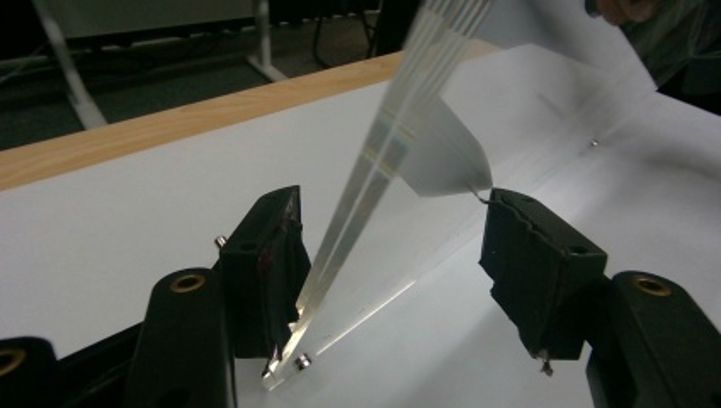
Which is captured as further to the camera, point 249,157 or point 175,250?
point 249,157

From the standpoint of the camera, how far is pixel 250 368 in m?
0.161

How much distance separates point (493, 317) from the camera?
0.636 feet

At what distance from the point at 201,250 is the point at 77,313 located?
6.1 cm

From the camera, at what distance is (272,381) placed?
6.20 inches

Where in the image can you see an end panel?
[366,189]

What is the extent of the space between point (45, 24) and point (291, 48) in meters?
1.088

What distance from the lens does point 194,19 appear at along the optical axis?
1.615m

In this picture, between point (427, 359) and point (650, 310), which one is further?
point (427, 359)

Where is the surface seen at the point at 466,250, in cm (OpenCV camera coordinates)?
(6.5, 2.8, 22.7)

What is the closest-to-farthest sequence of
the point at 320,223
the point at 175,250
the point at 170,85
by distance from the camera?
the point at 175,250
the point at 320,223
the point at 170,85

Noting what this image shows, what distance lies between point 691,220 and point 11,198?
458mm

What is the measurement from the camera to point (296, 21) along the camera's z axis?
2245 mm

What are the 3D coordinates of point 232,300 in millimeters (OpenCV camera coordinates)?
(-26, 19, 74)

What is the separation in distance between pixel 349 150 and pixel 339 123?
0.040 m

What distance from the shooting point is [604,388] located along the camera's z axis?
6.7cm

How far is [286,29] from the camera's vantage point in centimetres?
222.2

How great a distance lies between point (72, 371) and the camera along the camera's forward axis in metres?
0.060
